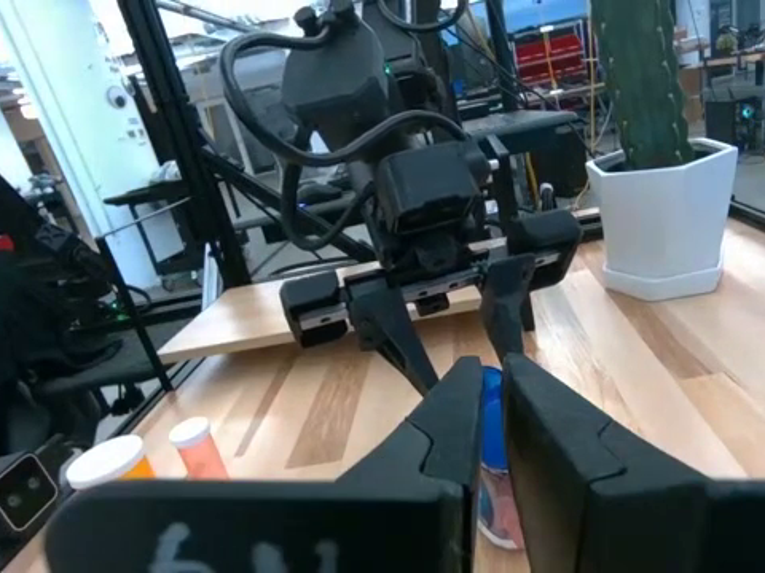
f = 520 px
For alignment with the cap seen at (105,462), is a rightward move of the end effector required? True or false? false
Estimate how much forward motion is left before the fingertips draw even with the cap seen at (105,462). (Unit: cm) 18.9
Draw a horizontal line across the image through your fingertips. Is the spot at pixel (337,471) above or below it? below
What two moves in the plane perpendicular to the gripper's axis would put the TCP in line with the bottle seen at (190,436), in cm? 19.2 left and 17.4 down
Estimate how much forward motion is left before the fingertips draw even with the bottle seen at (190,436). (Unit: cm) 21.4
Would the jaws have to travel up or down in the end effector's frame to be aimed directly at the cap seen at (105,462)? down
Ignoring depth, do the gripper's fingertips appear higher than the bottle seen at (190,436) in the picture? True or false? true
